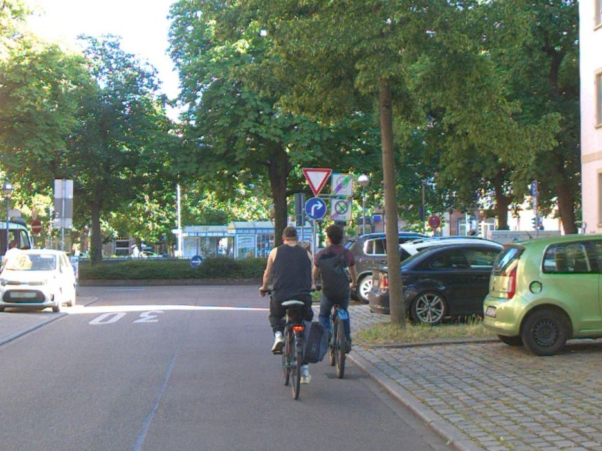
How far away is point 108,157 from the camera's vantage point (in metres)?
44.8

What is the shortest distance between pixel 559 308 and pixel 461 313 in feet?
17.1

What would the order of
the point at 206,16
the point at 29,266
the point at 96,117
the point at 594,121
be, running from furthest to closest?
the point at 96,117 > the point at 594,121 > the point at 29,266 > the point at 206,16

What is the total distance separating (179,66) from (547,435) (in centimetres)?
3596

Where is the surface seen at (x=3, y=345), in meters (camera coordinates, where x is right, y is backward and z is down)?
(-5.02, -17.23, 1.94)

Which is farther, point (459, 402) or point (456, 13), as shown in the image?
point (456, 13)

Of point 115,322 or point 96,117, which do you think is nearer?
point 115,322

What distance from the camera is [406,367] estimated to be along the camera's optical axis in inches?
508

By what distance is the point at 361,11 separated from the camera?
1518 cm

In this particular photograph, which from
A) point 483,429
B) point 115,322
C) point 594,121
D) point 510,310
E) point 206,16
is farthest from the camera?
point 594,121

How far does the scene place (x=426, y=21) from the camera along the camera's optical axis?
14468 millimetres

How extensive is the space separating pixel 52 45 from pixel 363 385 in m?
27.0

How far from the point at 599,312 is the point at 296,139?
2935 cm

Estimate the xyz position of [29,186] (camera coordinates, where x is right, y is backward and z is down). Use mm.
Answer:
(-12527, -47262, -1720)

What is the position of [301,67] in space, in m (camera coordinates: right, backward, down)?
(0.01, -16.58, -2.40)

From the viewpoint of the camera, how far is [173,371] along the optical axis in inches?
504

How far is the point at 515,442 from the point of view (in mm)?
8060

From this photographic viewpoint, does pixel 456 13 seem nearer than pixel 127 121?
Yes

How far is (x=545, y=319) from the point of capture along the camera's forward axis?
13.6 meters

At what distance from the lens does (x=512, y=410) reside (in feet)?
31.3

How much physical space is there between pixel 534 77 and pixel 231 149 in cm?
1457

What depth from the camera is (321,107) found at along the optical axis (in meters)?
17.5

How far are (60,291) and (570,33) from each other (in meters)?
21.7
